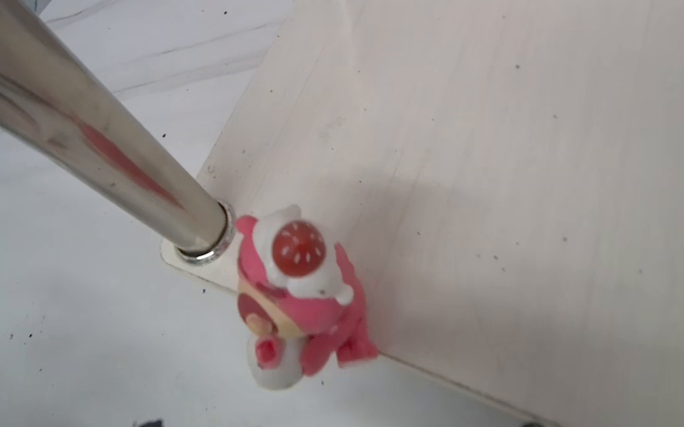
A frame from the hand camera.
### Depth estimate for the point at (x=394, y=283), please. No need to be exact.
The point at (x=394, y=283) sits about 16 cm away.

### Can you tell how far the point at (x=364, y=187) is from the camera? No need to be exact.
About 18 cm.

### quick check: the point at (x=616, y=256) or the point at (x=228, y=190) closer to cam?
The point at (x=616, y=256), I think.

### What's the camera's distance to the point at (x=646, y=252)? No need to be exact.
14 cm.

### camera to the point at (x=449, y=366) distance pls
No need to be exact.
The depth is 14 cm.

